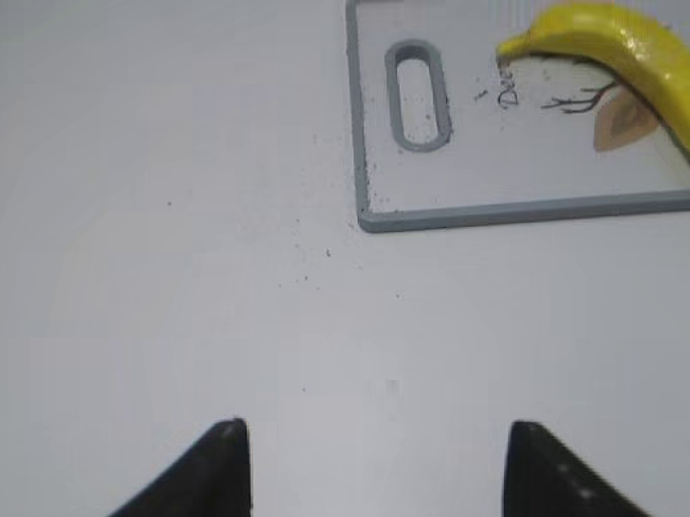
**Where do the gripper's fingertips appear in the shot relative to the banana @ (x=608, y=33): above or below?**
below

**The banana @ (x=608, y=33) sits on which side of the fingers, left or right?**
right

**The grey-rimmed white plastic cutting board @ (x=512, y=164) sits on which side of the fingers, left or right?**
right

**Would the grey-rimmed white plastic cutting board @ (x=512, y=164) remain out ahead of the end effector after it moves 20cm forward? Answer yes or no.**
yes

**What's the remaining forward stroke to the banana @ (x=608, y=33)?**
~378mm

